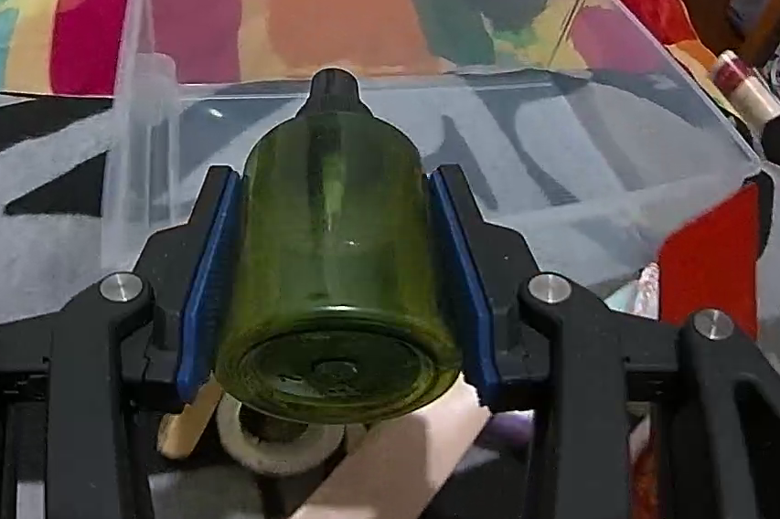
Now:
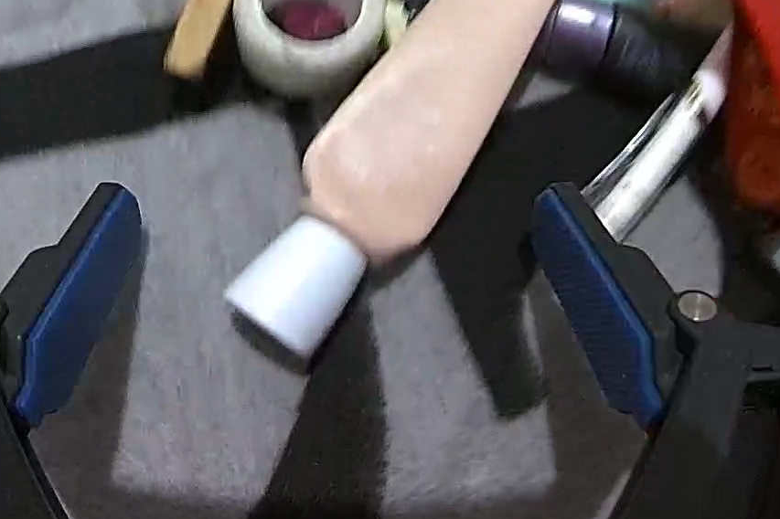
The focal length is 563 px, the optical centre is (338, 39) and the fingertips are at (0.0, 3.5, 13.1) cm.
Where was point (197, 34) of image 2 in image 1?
[185, 435]
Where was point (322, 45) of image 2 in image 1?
[288, 457]
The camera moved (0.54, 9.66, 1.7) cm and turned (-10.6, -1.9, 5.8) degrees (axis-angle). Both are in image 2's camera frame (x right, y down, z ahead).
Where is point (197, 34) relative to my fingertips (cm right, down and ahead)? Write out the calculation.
Same point in image 1: (185, 435)
Lens distortion: too large to triangulate
Depth by eye: about 13.7 cm
Right of the camera = (x - centre x) * depth / focal length = (197 - 338) * 13.7 / 563 = -3.4 cm
Down from the camera = (y - centre y) * depth / focal length = (34 - 39) * 13.7 / 563 = -0.1 cm
From the fingertips = (right, down, depth) - fingertips = (-3.4, -0.1, 13.7) - (0.0, 3.5, 13.1) = (-3.4, -3.6, 0.6) cm
Between the fingers? no
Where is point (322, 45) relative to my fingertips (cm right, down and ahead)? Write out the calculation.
Same point in image 1: (288, 457)
Lens distortion: too large to triangulate
Depth by eye: about 13.5 cm
Right of the camera = (x - centre x) * depth / focal length = (322 - 338) * 13.5 / 563 = -0.4 cm
Down from the camera = (y - centre y) * depth / focal length = (45 - 39) * 13.5 / 563 = 0.1 cm
From the fingertips = (right, down, depth) - fingertips = (-0.4, 0.1, 13.5) - (0.0, 3.5, 13.1) = (-0.4, -3.4, 0.4) cm
Between the fingers? no
